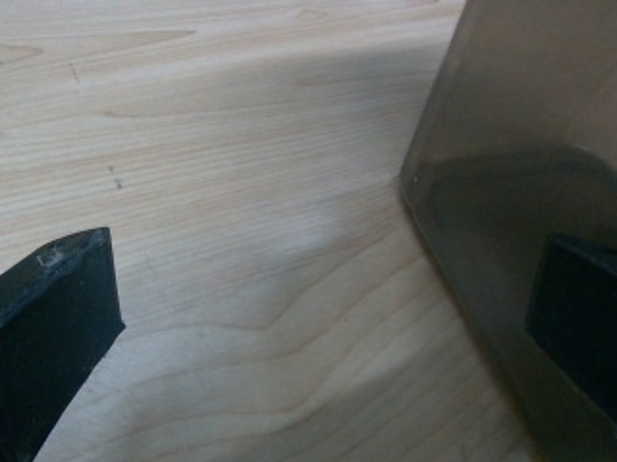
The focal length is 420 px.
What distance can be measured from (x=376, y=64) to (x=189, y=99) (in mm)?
105

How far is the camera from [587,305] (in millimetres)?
77

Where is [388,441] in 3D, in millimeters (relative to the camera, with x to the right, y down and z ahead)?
(22, 59, 119)

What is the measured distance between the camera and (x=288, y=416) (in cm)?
11.7

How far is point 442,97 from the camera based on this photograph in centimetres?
13.1

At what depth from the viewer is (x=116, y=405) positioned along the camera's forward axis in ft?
0.357

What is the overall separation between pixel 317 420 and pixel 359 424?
0.012 meters

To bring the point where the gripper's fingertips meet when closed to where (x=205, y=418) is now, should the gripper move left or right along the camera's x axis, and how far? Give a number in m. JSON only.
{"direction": "left", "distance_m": 0.031}

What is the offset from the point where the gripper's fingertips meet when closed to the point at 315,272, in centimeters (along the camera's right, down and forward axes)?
(-0.1, 0.7, 3.2)

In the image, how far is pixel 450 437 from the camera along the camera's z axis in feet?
0.404

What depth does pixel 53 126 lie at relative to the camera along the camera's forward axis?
159 millimetres

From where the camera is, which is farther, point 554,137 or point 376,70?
point 376,70

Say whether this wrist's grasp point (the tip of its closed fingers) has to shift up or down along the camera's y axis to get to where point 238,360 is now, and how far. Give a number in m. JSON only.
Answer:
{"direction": "down", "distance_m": 0.031}

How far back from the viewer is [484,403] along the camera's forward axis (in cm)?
13.1

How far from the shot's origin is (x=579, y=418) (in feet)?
0.326

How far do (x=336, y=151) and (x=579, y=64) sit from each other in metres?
0.106

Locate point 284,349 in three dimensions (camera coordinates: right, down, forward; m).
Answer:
(-0.008, 0.036, 0.128)

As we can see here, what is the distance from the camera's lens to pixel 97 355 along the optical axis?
0.078m

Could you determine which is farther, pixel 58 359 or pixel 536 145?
pixel 536 145

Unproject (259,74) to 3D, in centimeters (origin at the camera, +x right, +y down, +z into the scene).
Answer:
(-2.4, -7.7, 20.4)

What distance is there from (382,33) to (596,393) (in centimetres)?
22.6

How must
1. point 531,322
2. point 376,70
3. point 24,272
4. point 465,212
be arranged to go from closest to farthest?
point 24,272 → point 531,322 → point 465,212 → point 376,70

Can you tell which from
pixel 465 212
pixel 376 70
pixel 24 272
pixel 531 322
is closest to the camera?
pixel 24 272

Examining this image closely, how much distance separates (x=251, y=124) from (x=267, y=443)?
127 mm

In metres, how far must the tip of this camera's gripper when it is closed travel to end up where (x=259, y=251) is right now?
0.038

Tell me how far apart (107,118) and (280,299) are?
10.6 cm

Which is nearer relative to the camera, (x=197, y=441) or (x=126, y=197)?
(x=197, y=441)
